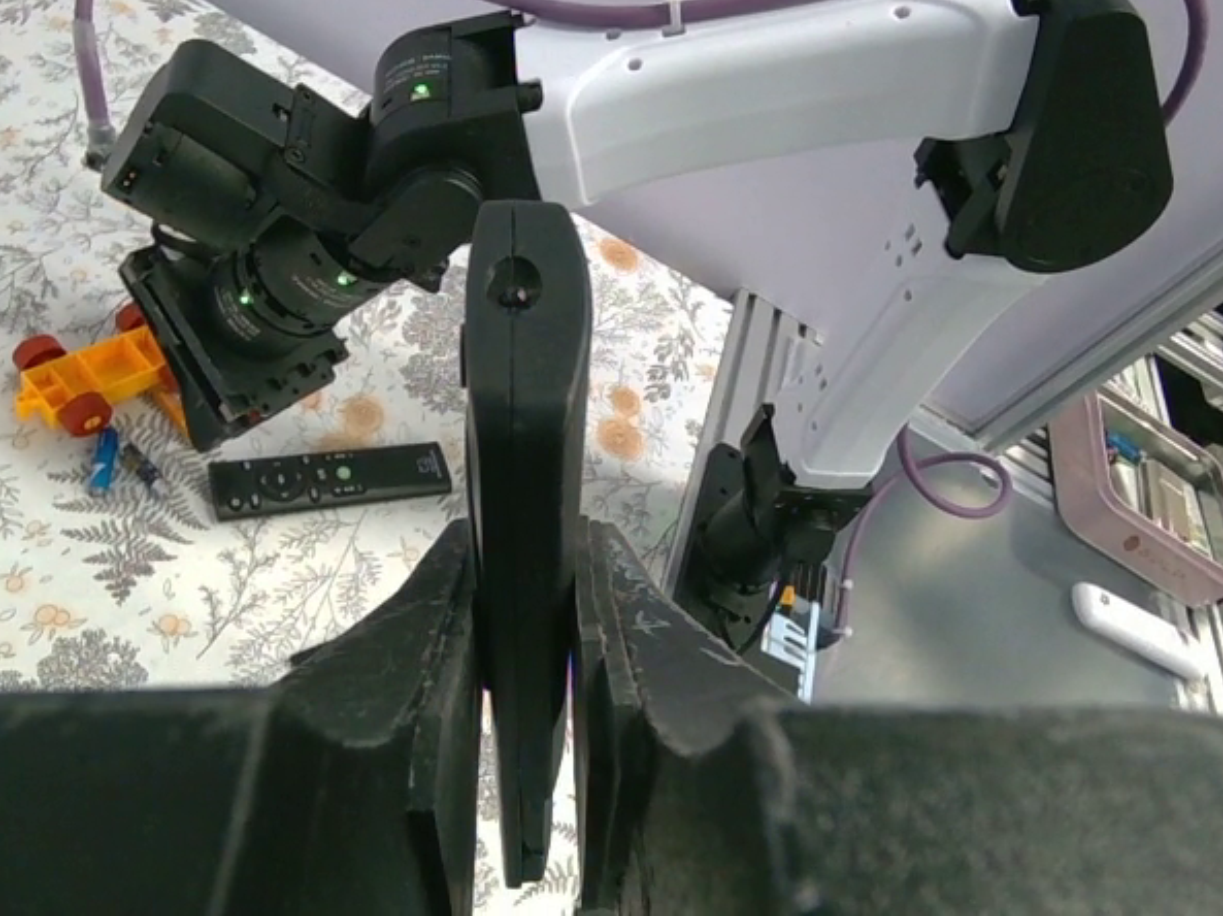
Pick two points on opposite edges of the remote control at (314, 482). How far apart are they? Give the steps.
True size ~ 15.1 cm
Opposite edges: (210, 492), (448, 470)
Size in pixels = sqrt((448 - 210)**2 + (492 - 470)**2) = 239 px
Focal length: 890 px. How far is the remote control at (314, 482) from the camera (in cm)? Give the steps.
Depth = focal length * true size / size in pixels = 890 * 15.1 / 239 = 56.2 cm
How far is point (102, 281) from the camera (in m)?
0.591
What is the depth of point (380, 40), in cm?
80.3
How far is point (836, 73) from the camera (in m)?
0.316
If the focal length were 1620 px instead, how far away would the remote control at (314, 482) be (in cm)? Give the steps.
Depth = focal length * true size / size in pixels = 1620 * 15.1 / 239 = 102.4 cm
